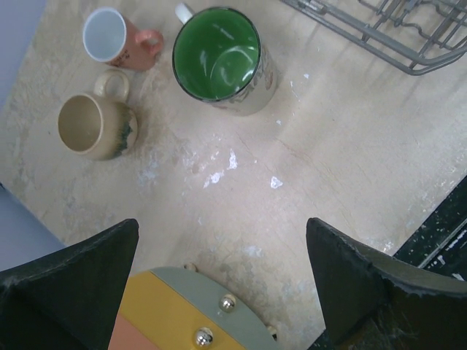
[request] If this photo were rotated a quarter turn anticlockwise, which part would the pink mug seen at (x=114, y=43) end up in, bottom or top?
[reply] bottom
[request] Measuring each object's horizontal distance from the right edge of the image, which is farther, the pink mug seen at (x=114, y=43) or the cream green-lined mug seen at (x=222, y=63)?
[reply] the pink mug
